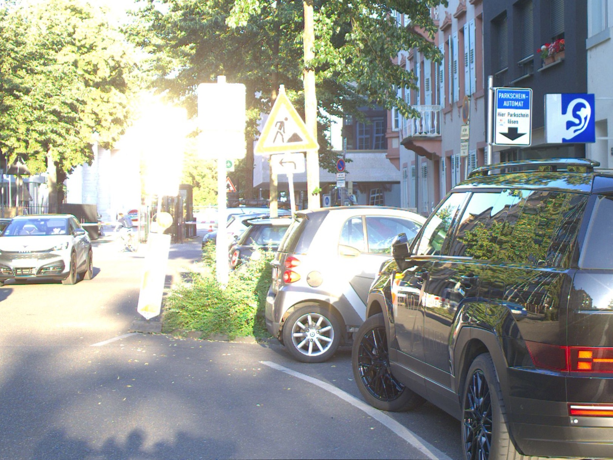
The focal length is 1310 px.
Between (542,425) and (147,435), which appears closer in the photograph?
(542,425)

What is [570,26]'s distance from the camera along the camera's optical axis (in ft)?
83.0

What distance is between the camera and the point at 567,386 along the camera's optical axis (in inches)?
240

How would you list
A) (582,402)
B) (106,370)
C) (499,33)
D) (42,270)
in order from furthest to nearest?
(499,33) → (42,270) → (106,370) → (582,402)

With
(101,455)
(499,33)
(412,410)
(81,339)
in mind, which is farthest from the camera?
(499,33)

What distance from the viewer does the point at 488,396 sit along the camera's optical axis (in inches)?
267

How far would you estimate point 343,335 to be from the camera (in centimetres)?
1285

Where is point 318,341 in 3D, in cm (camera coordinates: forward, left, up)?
(1285, -12, -108)

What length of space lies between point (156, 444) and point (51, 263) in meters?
20.9

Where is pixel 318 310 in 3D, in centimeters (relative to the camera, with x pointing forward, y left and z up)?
(1285, -12, -78)

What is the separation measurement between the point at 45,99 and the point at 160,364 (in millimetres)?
30443

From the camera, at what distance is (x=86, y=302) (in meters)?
22.5

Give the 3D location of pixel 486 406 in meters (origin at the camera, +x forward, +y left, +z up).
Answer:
(7.00, -0.96, -0.94)

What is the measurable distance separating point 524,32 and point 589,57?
554cm

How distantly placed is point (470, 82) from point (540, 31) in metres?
8.70

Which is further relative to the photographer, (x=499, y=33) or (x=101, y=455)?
(x=499, y=33)

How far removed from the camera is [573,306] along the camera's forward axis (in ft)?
19.4

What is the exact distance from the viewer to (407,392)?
9580 mm

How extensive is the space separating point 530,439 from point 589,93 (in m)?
17.7

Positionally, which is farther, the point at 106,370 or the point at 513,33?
the point at 513,33

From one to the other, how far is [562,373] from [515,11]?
24160 mm

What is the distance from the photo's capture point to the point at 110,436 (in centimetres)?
874

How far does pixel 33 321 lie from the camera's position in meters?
18.7
